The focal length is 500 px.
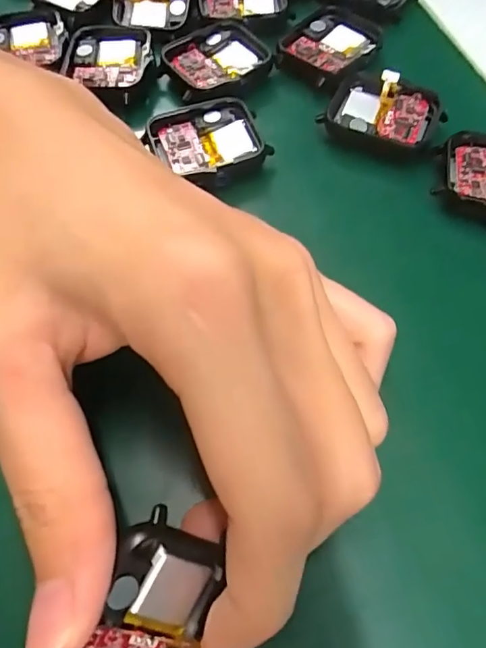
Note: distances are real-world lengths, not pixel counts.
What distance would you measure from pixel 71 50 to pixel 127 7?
0.041 m

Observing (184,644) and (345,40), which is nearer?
(184,644)

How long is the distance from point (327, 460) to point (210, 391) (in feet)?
0.112

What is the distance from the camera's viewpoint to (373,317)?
0.490 feet

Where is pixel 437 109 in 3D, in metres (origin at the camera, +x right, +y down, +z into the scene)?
(0.080, -0.088, 0.206)

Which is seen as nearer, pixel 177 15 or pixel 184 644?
pixel 184 644

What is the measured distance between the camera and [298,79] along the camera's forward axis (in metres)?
0.223

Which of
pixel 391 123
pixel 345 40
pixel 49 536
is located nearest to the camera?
pixel 49 536

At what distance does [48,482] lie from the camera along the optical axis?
0.105 m

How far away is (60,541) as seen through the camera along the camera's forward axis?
4.04 inches

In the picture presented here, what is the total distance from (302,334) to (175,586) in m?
0.067

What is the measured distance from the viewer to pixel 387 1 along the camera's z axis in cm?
24.4

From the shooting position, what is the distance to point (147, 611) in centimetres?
11.6

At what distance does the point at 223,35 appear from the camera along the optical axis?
0.747 ft

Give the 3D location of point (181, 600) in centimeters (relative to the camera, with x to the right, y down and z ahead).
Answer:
(-1.5, 6.6, 12.0)

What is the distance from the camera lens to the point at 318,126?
210mm

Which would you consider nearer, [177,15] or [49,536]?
[49,536]

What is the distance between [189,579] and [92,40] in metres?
0.225

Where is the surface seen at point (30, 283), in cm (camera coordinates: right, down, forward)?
(-4.8, -0.9, 11.2)

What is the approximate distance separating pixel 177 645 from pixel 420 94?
214 millimetres

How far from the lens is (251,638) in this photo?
0.110m

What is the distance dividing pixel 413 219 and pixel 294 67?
0.087m

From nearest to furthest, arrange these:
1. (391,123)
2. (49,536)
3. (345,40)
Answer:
(49,536) → (391,123) → (345,40)
